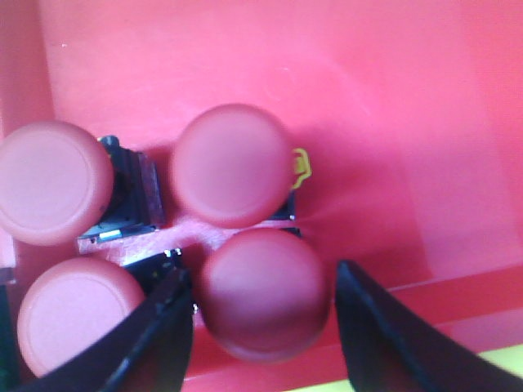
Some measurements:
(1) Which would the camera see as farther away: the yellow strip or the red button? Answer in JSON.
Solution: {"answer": "yellow strip"}
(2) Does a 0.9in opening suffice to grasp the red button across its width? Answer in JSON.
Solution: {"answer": false}
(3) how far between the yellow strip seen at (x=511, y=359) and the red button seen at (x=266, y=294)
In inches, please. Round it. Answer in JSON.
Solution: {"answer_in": 6}
